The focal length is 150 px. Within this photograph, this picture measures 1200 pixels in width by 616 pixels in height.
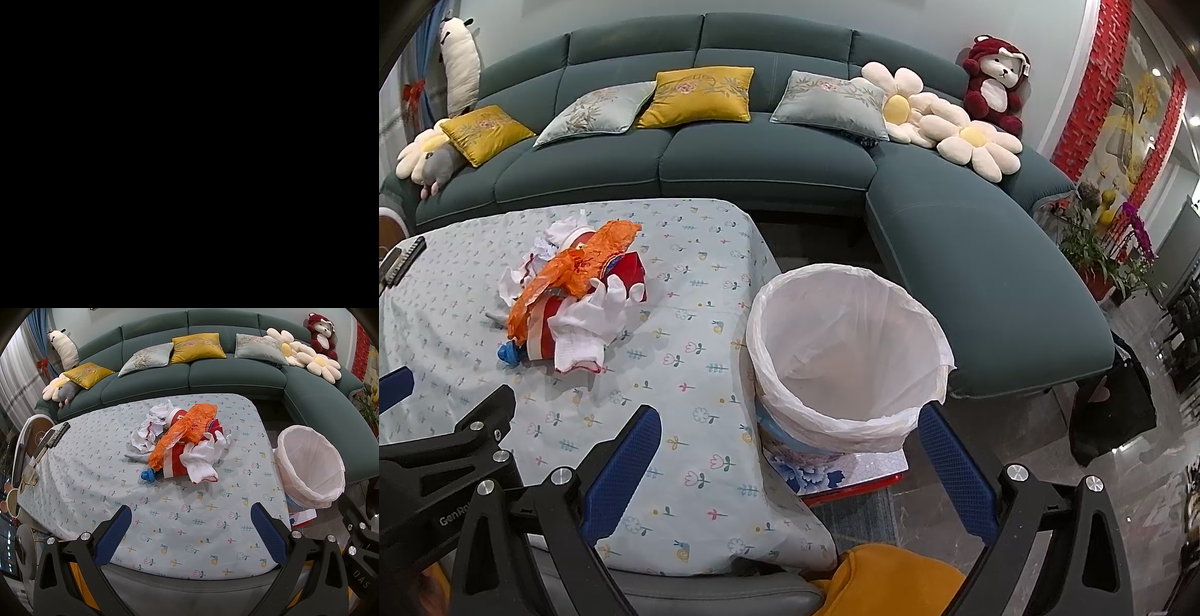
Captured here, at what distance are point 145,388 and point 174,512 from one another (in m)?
0.886

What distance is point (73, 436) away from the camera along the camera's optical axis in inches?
20.18

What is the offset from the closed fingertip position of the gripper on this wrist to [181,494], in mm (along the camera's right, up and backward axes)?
(-17, -36, -178)

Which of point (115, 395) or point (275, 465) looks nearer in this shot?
point (275, 465)

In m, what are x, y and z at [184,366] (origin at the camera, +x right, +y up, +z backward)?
(-0.042, 0.684, -0.886)

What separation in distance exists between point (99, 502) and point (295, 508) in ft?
1.670

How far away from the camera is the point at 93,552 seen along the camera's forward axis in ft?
0.191

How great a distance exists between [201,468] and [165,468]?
0.081 metres

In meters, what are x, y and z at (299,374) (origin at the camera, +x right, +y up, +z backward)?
(0.839, 0.679, -0.728)

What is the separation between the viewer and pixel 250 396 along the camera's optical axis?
89.8cm

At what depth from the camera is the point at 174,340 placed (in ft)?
3.243

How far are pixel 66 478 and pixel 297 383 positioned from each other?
130.7cm

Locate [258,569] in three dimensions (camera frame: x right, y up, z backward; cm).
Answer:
(12.7, -20.1, -19.6)

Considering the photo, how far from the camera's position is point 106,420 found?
52.5cm

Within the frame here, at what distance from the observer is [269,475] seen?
304 millimetres

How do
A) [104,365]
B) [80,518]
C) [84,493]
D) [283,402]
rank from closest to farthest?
[80,518] < [84,493] < [283,402] < [104,365]

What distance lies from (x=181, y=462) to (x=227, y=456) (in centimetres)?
12.0

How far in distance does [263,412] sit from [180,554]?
1225 millimetres

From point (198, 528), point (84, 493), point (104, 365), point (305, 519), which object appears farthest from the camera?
point (104, 365)

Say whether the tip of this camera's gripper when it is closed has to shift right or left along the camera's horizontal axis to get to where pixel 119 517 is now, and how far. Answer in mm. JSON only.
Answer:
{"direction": "left", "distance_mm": 52}

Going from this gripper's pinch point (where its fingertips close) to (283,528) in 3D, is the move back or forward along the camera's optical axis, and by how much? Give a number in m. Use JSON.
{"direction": "back", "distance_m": 0.060}

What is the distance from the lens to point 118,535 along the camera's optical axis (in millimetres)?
87

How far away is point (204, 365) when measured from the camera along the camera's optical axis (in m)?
0.841

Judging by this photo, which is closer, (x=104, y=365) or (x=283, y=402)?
(x=283, y=402)

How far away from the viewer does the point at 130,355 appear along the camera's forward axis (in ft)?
3.614

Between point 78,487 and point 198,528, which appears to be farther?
point 78,487

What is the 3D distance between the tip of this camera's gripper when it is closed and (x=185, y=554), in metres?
0.173
